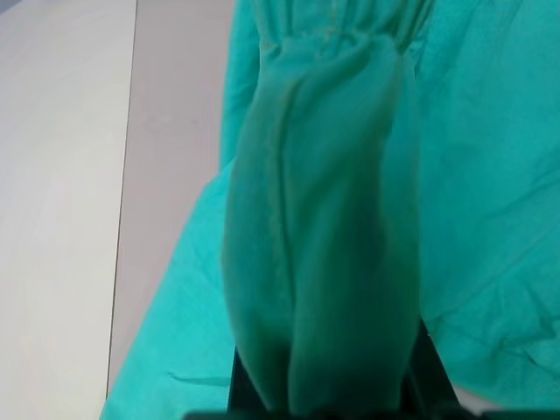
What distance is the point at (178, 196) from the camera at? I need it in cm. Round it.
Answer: 25
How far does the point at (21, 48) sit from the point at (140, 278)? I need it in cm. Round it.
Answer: 46
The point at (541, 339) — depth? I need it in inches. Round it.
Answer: 6
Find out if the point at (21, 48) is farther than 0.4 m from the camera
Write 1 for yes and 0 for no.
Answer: 1
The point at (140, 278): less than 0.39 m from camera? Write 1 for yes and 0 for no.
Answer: 1
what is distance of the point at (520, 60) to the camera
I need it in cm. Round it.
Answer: 14
